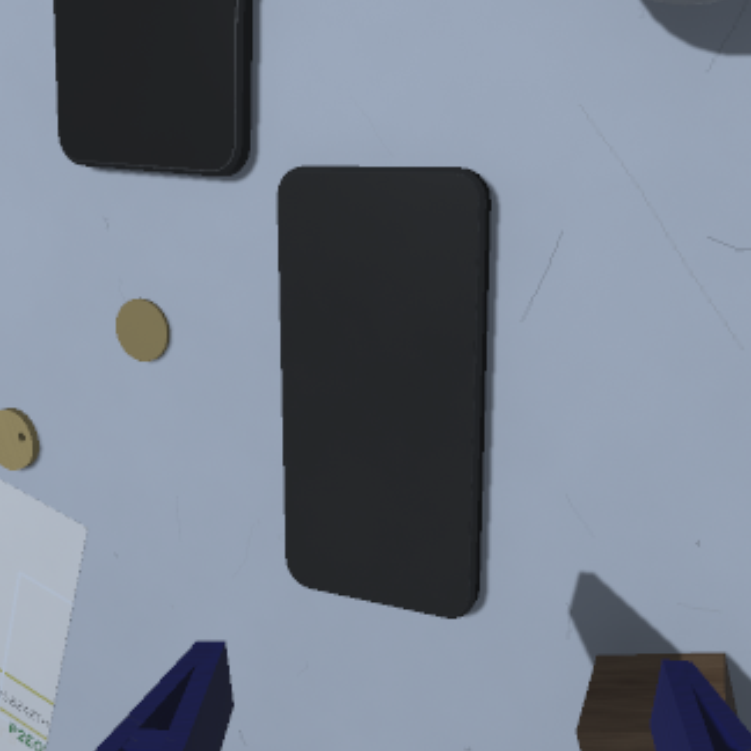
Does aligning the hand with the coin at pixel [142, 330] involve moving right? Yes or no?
no
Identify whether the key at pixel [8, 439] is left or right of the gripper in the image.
left
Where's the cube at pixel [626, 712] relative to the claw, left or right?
right
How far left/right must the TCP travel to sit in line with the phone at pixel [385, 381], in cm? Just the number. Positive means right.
-2.1
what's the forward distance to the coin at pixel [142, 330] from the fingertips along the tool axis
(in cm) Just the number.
15.9
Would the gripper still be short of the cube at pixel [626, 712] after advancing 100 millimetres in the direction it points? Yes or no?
no
